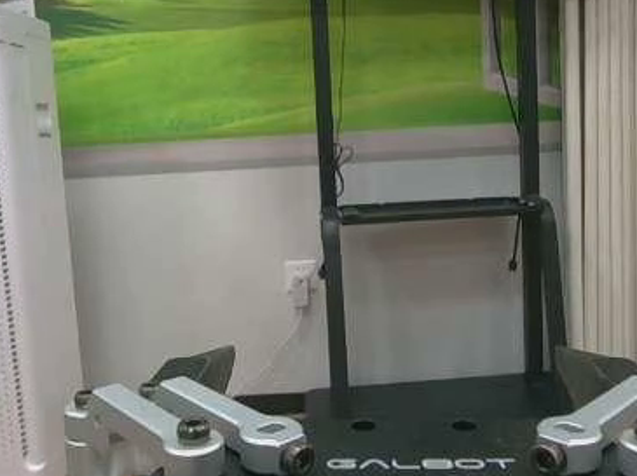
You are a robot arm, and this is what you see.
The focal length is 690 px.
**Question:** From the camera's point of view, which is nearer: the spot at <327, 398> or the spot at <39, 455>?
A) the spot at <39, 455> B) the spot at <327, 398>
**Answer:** A

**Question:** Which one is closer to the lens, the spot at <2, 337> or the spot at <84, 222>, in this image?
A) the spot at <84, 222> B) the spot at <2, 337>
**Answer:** B

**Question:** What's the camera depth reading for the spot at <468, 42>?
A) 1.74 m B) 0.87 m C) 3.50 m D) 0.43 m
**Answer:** A

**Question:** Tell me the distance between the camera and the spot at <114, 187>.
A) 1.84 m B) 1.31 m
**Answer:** A

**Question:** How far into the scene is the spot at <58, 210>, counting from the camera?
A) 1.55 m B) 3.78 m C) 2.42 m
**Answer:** A

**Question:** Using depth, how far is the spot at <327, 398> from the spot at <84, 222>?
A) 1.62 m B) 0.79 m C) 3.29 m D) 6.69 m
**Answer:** B

